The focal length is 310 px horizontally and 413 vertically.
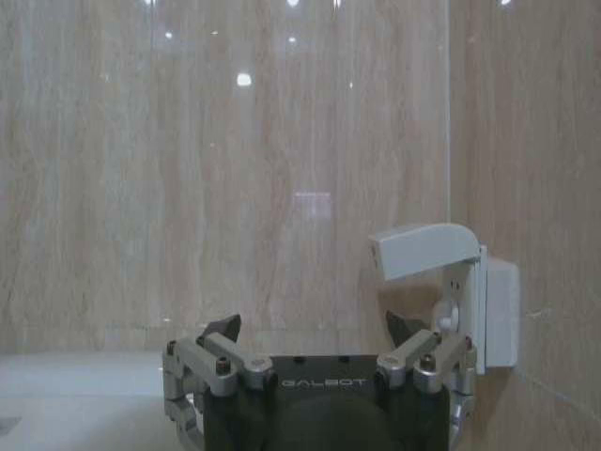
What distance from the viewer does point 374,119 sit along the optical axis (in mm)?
439

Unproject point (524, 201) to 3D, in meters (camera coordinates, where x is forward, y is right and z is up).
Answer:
(0.331, 0.245, 0.023)

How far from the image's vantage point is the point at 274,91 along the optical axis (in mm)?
443

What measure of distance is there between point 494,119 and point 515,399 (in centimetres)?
25.8

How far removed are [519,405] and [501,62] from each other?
12.14 inches

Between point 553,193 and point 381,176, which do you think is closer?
point 553,193

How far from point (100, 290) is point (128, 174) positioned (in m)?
0.139

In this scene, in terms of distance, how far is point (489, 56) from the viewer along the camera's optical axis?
0.401 metres

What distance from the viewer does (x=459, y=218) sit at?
0.438 m

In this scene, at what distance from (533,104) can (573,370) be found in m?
0.205

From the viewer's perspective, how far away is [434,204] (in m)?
0.448

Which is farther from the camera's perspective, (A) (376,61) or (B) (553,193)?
(A) (376,61)

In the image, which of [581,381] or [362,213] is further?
[362,213]

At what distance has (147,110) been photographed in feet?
1.483

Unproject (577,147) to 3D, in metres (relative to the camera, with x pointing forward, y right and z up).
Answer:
(0.271, 0.249, 0.056)

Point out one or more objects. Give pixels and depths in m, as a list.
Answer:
- white wall box [451,282]: 0.376 m

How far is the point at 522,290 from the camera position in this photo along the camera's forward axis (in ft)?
1.068

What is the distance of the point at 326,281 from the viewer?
45.2cm
